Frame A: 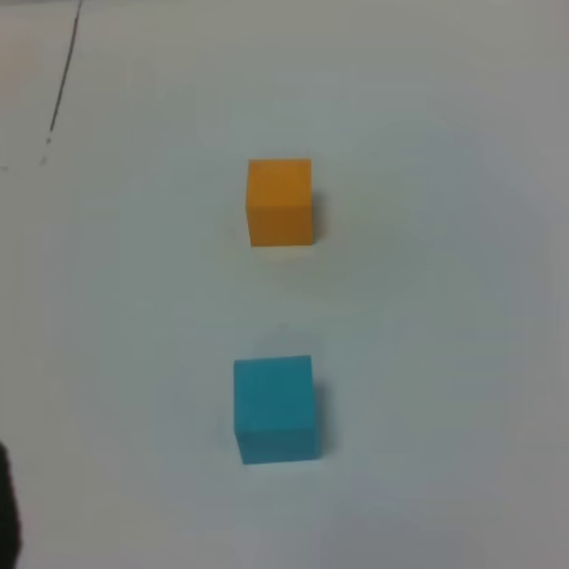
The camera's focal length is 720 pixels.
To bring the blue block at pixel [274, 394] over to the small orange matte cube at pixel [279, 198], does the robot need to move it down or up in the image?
Up
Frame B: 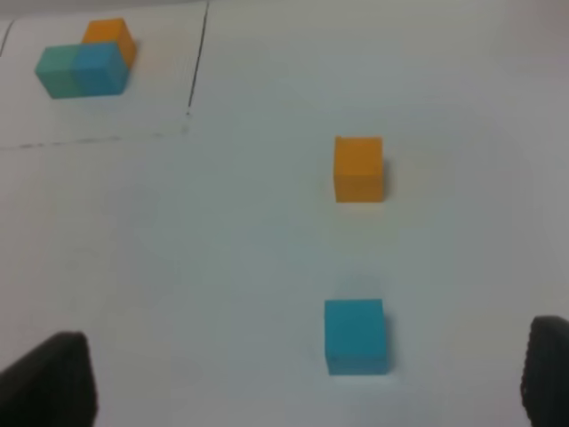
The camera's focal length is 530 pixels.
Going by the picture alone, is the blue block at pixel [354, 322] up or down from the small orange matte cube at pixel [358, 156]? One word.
Down
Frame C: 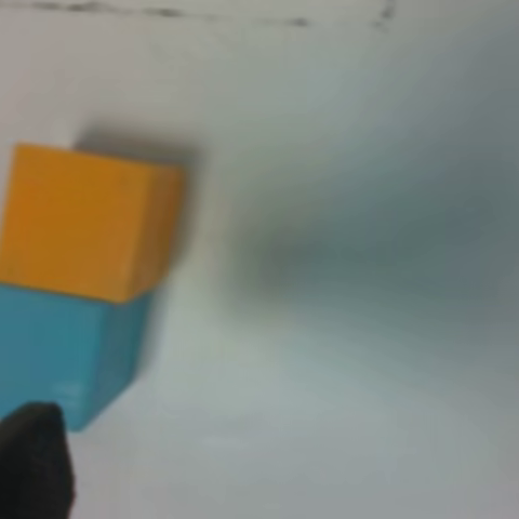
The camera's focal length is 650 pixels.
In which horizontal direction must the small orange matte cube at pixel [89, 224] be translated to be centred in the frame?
Right
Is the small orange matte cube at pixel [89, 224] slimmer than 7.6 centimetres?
Yep
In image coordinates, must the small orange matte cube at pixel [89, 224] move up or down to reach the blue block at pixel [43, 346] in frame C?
Down
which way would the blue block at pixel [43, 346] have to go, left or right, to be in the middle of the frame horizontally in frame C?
Right
